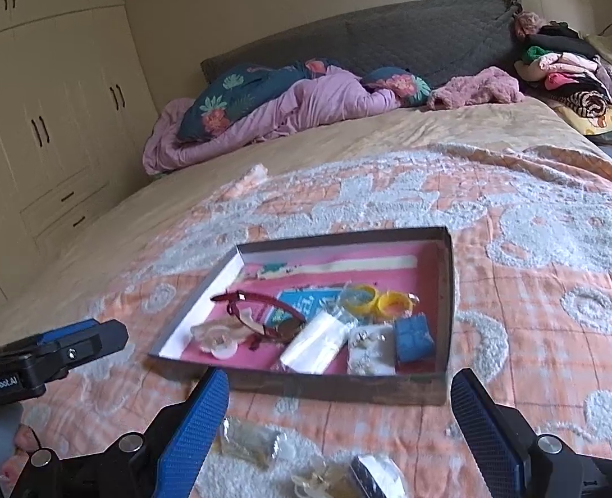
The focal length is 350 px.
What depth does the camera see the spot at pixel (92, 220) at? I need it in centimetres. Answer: Roughly 221.2cm.
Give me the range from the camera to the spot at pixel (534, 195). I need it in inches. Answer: Roughly 18.7in.
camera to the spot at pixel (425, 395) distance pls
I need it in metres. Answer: Roughly 0.231m.
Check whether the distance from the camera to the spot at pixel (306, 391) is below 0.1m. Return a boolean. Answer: False
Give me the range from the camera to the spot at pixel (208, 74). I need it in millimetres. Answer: Roughly 2256mm.
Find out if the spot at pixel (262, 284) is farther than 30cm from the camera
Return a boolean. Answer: True
